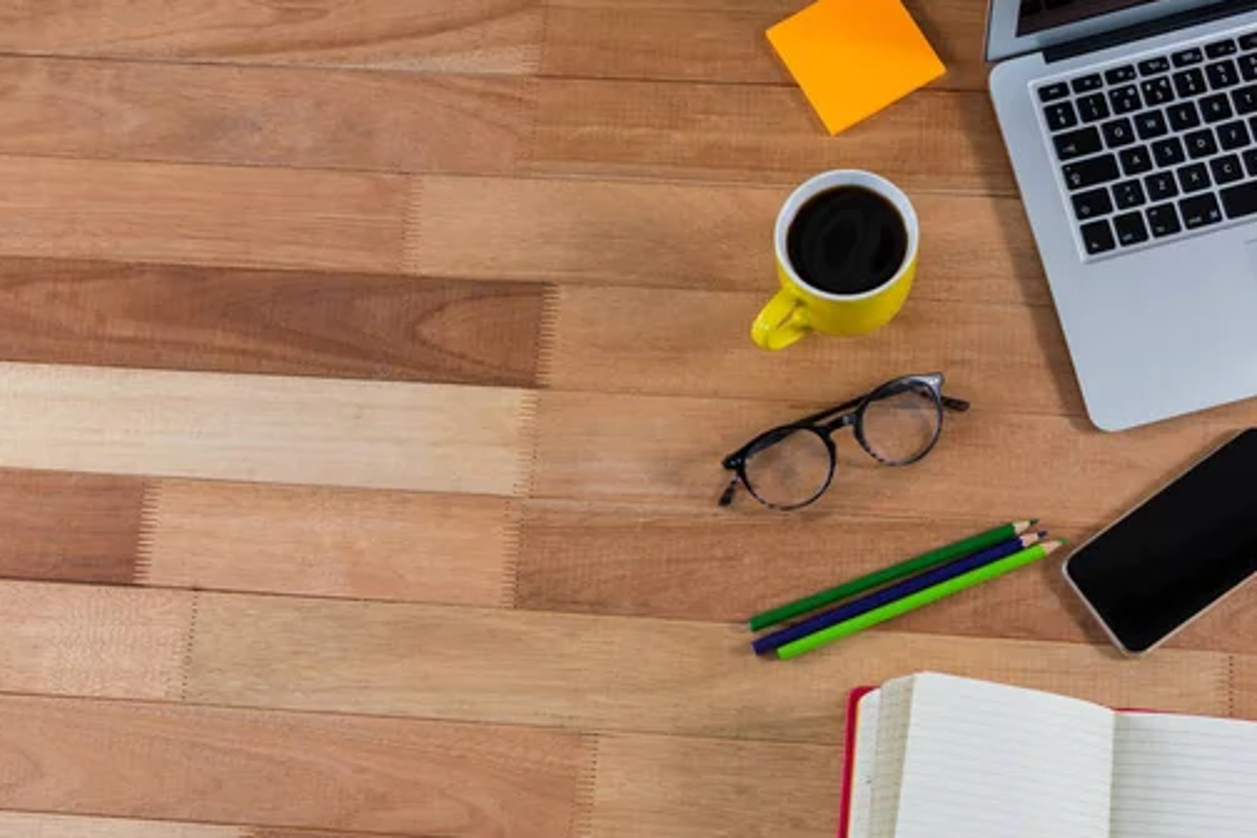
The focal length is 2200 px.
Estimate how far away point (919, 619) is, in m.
1.219
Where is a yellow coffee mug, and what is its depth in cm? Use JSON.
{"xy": [829, 305], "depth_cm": 117.0}
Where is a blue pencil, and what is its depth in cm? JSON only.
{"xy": [891, 594], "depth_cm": 121.2}
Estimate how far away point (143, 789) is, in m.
1.242
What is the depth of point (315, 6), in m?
1.304
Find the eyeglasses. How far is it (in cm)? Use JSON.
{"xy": [814, 447], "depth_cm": 123.8}
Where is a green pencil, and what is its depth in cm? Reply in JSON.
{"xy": [919, 599], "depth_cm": 120.9}
